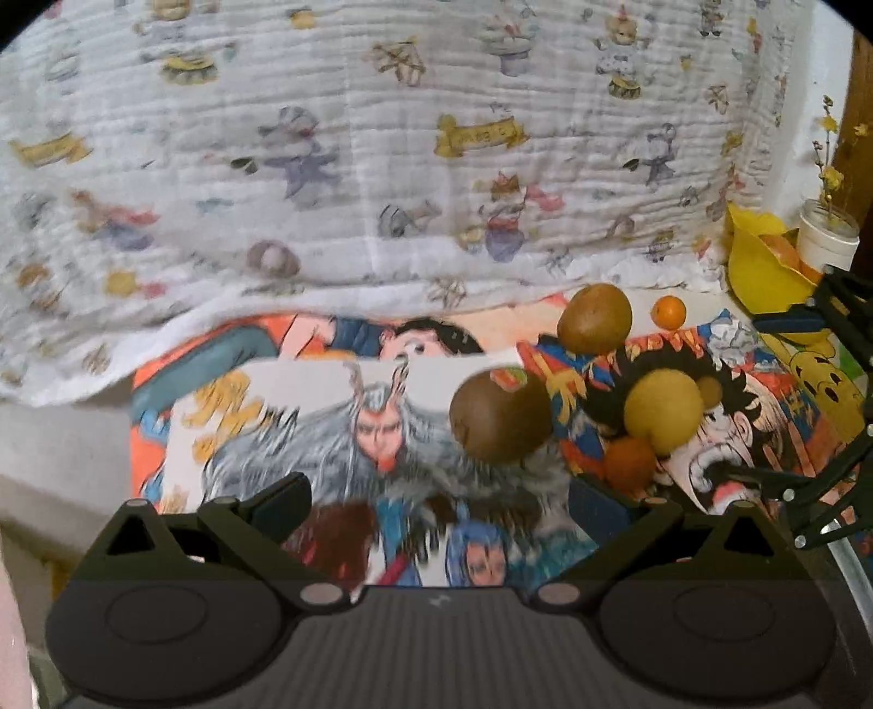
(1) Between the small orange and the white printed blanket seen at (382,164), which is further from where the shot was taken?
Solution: The small orange
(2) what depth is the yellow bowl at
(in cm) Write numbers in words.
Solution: Thirty-three centimetres
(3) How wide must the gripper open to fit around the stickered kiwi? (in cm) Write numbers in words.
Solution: Six centimetres
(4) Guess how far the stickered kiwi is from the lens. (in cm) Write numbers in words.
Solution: Twenty-two centimetres
